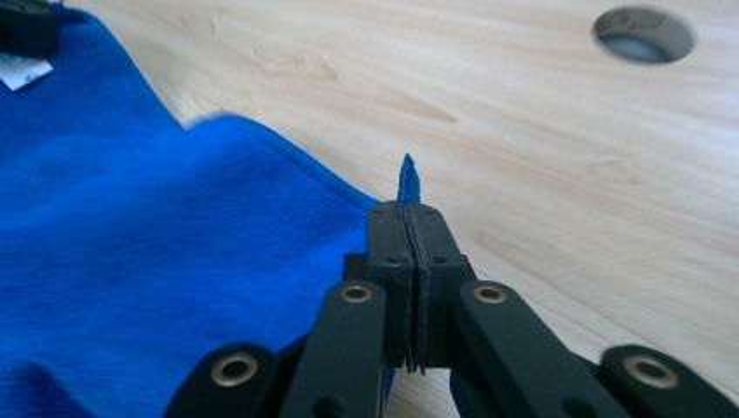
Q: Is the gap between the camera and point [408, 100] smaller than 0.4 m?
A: Yes
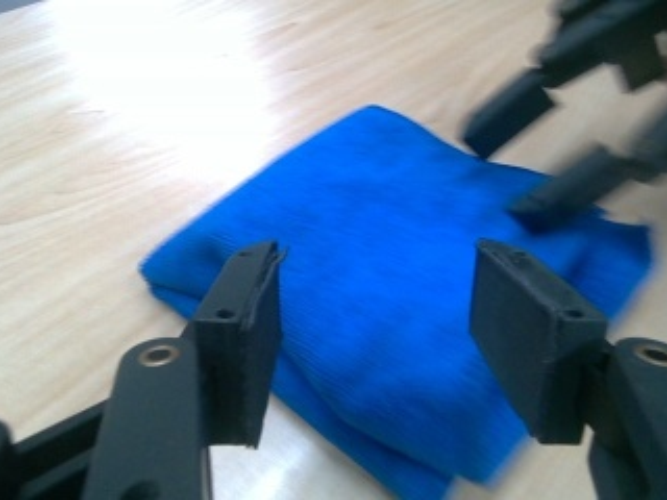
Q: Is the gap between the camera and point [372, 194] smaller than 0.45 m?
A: Yes
